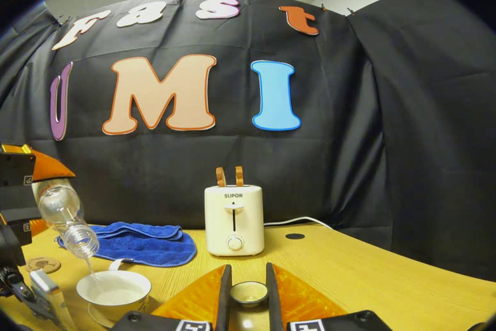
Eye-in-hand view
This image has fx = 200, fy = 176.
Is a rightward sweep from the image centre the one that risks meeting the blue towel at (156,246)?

no

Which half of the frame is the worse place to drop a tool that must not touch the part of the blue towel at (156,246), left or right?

left

